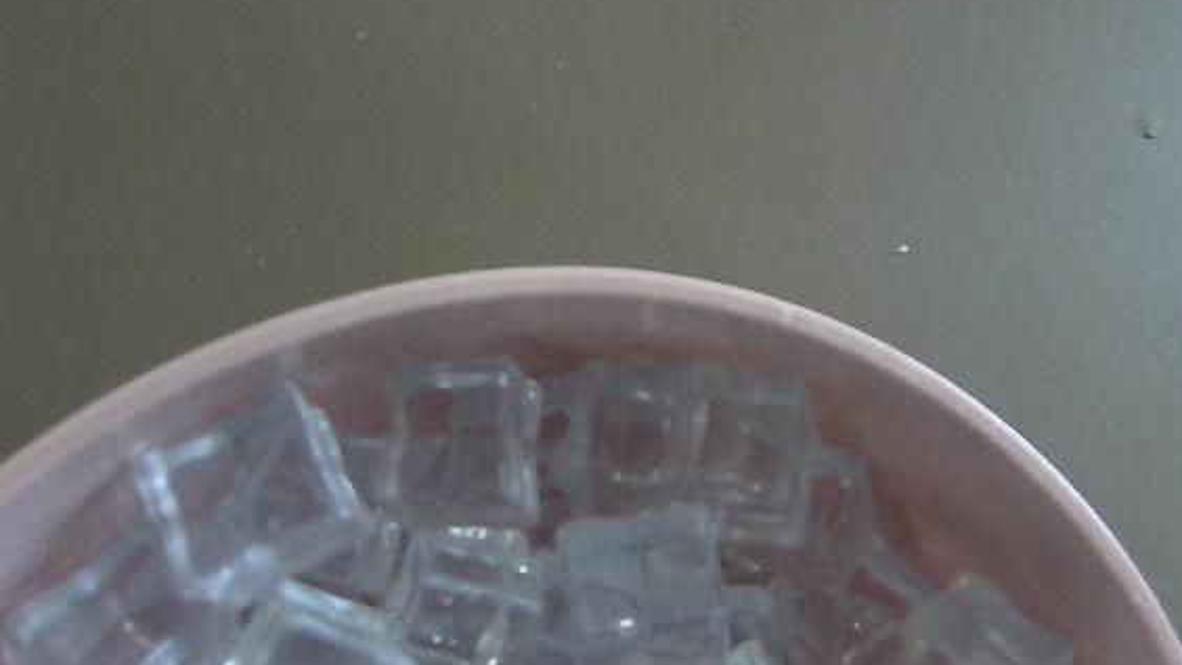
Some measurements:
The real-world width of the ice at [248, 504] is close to 2.8 cm.
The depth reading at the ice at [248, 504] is 13.7 cm.
